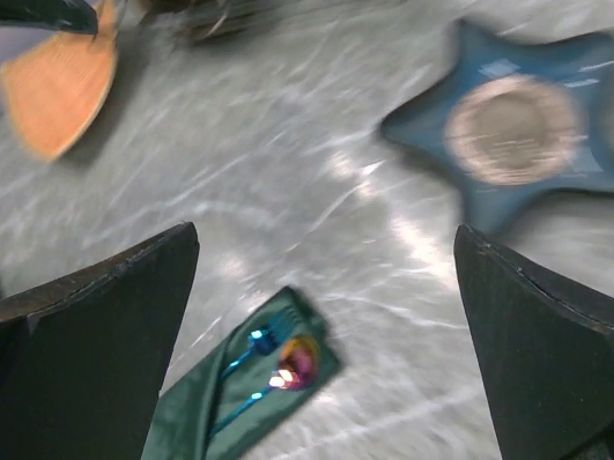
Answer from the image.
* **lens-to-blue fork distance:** 40.0 centimetres.
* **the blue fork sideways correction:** Left 6.0 centimetres.
